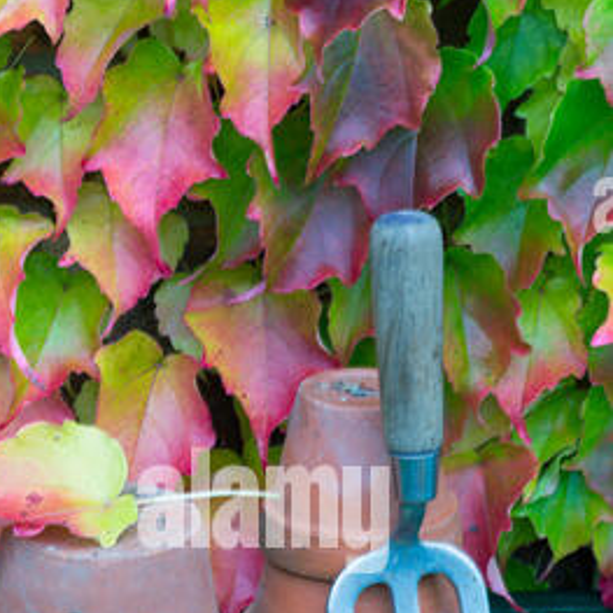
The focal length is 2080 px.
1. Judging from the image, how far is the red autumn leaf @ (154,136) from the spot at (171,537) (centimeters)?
Roughly 22.5 centimeters
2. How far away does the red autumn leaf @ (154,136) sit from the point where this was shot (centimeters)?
Roughly 107.0 centimeters
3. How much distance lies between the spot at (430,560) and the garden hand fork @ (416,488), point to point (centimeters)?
Roughly 4.6 centimeters
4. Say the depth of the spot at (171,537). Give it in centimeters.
Roughly 98.1 centimeters
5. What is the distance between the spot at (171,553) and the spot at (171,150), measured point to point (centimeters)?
Roughly 22.7 centimeters
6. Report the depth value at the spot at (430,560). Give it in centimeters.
Roughly 99.6 centimeters
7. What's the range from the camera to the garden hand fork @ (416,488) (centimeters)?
Roughly 96.7 centimeters
